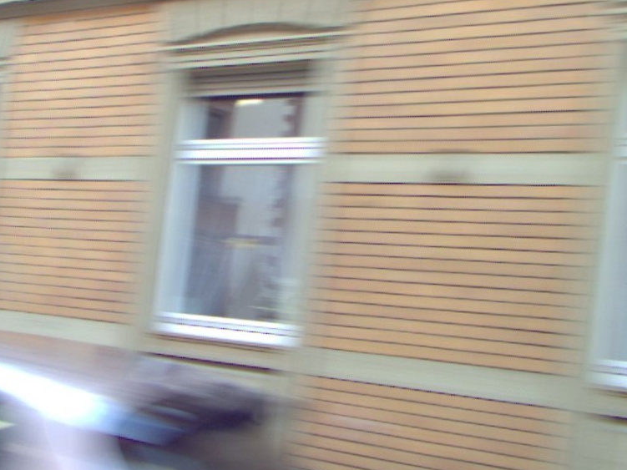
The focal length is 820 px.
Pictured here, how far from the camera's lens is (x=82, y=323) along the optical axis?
20.8ft

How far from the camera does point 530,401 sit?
16.8 feet

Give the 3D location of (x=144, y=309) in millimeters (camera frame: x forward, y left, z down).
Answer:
(6180, 1285, 531)

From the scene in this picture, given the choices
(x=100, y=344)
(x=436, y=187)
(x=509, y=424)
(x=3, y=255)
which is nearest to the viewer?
(x=509, y=424)

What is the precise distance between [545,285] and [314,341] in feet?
4.80

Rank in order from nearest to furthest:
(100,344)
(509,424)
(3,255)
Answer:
(509,424) < (100,344) < (3,255)

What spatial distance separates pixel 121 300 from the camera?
20.5 feet

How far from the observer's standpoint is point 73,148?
6684 millimetres

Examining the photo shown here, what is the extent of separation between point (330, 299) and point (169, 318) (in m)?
1.39

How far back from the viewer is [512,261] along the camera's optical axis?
5305 millimetres

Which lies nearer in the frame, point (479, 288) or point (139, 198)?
point (479, 288)

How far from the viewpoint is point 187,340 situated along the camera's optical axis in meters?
6.02

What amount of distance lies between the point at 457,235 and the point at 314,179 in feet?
3.51

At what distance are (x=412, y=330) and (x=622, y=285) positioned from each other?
1.22 meters

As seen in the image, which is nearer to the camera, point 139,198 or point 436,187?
point 436,187

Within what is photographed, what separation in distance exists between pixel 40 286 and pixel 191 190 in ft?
4.79

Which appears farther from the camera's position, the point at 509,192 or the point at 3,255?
the point at 3,255

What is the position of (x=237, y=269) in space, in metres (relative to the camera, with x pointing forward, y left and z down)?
(6.58, 0.61, 0.26)

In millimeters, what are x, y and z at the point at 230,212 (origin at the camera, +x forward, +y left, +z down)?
(6732, 683, -176)

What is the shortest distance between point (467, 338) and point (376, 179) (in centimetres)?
118

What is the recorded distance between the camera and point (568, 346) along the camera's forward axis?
5.09 meters

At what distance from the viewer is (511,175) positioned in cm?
541

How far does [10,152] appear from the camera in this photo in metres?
6.92
